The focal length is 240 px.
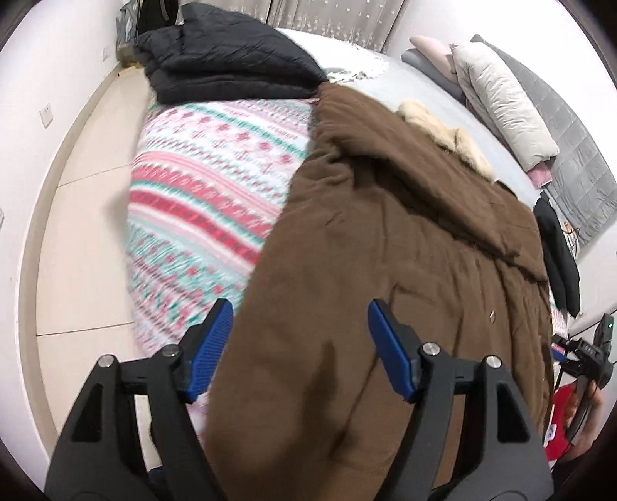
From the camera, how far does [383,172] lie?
238 mm

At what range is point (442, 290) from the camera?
178mm

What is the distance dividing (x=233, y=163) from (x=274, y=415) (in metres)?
0.202

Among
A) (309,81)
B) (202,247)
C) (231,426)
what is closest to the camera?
(231,426)

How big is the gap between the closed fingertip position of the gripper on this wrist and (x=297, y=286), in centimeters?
1.3

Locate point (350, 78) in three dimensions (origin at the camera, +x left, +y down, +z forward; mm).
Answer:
(-135, -452, 518)

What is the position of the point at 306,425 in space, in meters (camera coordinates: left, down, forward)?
(-0.003, 0.097, 0.101)

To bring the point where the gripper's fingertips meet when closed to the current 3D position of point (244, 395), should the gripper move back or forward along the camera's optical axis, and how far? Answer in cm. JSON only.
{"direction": "back", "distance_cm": 2.7}

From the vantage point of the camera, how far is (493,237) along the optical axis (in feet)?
0.855

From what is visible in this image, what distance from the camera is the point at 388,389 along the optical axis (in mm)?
127

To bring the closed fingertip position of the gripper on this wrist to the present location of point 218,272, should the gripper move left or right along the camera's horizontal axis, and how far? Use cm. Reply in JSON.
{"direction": "left", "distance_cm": 5.3}

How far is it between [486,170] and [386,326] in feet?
1.593

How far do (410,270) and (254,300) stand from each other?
0.128m

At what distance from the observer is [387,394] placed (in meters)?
0.125

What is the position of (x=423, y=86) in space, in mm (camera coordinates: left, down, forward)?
(-597, -775, 849)

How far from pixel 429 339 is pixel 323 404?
9.5 cm

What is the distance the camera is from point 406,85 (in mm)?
717

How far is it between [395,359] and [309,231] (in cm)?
10.4

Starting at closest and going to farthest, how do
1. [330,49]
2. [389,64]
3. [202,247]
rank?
[202,247] → [330,49] → [389,64]

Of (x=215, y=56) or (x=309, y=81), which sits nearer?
(x=215, y=56)

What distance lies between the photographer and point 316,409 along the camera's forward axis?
10.7 centimetres

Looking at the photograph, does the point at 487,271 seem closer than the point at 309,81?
Yes

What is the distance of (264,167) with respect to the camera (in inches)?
8.52

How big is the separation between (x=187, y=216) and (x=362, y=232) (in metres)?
0.135

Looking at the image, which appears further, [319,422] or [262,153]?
[262,153]

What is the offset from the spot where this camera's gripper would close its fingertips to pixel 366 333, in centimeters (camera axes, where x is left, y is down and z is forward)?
(-4.3, 2.2, 1.1)

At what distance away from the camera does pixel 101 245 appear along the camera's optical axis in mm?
495
